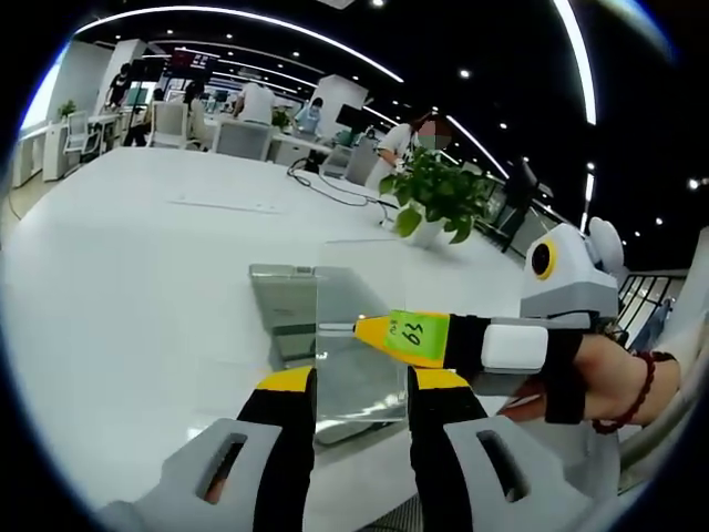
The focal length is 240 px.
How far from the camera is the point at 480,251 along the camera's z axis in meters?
1.219

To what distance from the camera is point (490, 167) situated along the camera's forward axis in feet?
16.324

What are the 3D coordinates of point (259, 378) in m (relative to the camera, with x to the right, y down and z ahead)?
(-0.096, 0.109, 0.190)

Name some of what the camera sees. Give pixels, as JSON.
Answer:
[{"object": "divider", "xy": [355, 288]}]

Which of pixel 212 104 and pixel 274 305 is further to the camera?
pixel 212 104

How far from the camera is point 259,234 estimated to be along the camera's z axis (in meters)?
0.409

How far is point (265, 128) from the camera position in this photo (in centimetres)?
137.6

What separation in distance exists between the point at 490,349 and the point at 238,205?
0.543m

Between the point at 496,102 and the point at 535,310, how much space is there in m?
4.772

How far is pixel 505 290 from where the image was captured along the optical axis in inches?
30.62

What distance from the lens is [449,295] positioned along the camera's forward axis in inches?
20.55

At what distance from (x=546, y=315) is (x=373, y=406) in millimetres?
125

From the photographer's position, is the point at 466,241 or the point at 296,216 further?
the point at 466,241

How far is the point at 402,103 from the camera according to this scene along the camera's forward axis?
467.2 cm

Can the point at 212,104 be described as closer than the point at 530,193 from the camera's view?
No

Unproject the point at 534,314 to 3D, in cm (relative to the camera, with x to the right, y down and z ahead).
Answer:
(12.3, 3.5, 12.9)

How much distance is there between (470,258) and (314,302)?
2.754ft

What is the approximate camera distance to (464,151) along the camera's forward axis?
488.8 centimetres
